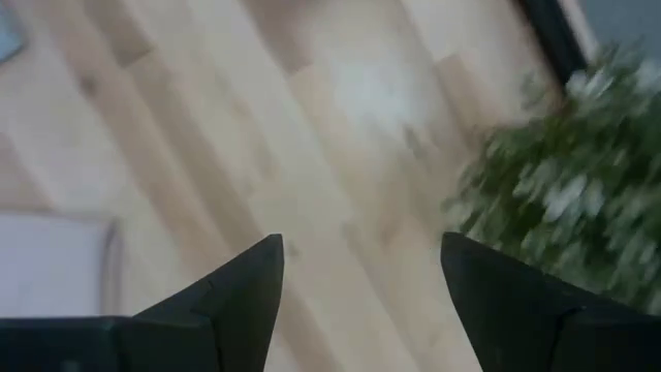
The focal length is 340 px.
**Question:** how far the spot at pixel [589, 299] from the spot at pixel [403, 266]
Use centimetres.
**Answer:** 27.5

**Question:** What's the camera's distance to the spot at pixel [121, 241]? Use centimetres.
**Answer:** 33.0

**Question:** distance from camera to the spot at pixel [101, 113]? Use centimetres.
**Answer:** 31.9

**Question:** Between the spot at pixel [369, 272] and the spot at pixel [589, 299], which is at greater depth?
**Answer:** spot at pixel [369, 272]

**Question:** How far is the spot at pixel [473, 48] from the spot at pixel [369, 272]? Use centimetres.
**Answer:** 23.6

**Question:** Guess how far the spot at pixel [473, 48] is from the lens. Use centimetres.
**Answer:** 31.2

